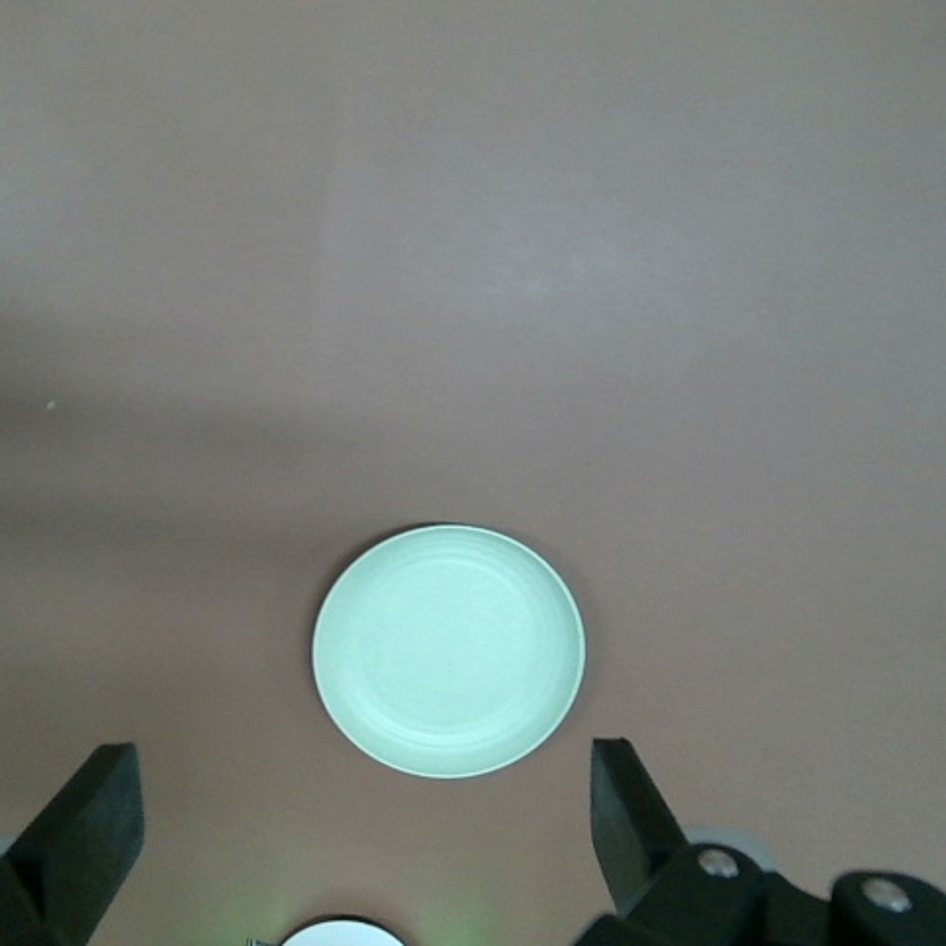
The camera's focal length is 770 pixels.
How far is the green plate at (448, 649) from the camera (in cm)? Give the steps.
Physical span ~ 22.2 cm
Edges: (356, 744), (540, 561)
Span in pixels = sqrt((540 - 356)**2 + (744 - 561)**2) = 260 px
Depth = focal length * physical span / span in pixels = 770 * 22.2 / 260 = 65.7 cm
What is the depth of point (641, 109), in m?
0.57
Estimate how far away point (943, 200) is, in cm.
58.2
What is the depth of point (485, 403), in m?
0.61
